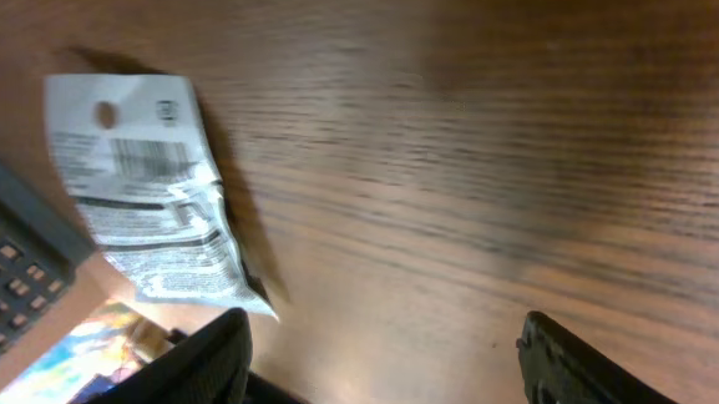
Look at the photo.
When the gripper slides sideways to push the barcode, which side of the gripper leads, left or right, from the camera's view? Left
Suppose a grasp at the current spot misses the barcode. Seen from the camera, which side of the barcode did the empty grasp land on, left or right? Right
